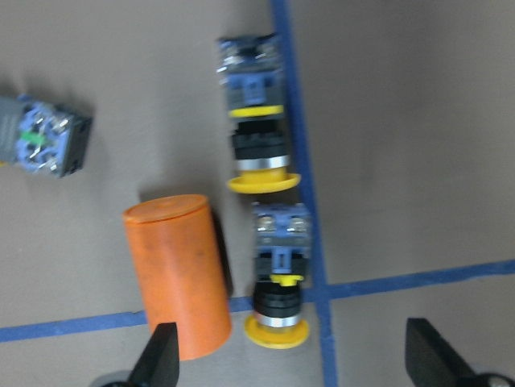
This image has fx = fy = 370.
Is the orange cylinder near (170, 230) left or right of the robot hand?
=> left
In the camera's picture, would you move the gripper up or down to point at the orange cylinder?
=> up
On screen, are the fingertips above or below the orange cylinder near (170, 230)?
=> below
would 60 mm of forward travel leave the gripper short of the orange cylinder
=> no
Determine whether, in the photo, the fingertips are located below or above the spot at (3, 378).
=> above
